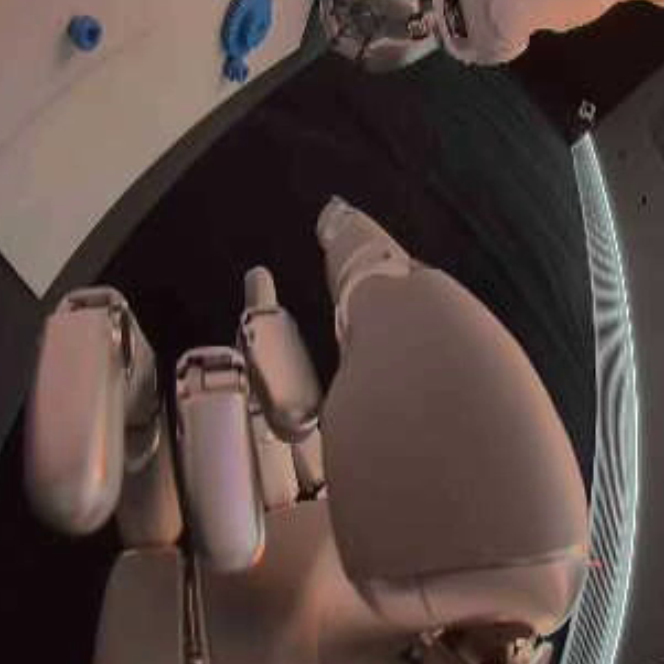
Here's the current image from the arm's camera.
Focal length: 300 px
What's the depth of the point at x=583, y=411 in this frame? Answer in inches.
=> 41.7 in
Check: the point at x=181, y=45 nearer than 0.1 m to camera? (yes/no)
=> no
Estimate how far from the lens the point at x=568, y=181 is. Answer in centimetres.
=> 161.6 cm
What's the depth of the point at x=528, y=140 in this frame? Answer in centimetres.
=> 146.5 cm
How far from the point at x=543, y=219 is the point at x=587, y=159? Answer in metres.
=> 1.240 m
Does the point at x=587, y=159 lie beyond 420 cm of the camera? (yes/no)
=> no
